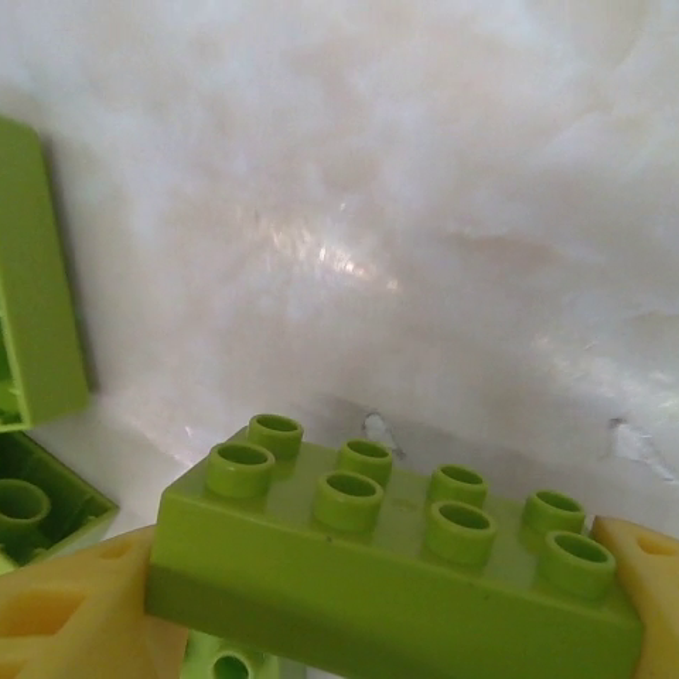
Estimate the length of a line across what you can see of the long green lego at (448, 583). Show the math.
Physical span ≈ 5.9 cm
Edge pixels: (161, 504), (641, 637)
Span in pixels = sqrt((641 - 161)^2 + (637 - 504)^2) = 498 px
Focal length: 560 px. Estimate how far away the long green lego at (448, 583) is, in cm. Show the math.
Distance from the camera = focal length * physical span / span in pixels = 560 * 5.9 / 498 = 6.6 cm
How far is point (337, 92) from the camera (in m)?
0.12
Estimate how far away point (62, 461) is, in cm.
13.4
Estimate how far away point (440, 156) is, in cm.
11.3
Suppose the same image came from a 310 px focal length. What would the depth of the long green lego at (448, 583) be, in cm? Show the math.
Distance from the camera = focal length * physical span / span in pixels = 310 * 5.9 / 498 = 3.7 cm
